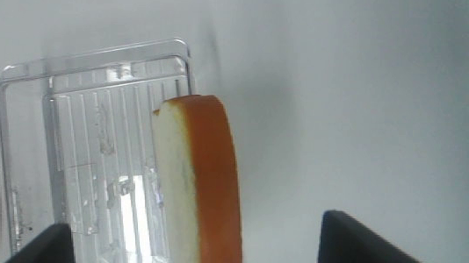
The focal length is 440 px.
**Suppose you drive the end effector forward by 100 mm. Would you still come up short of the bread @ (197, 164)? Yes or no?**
No

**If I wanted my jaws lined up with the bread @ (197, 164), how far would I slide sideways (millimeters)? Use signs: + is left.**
-5

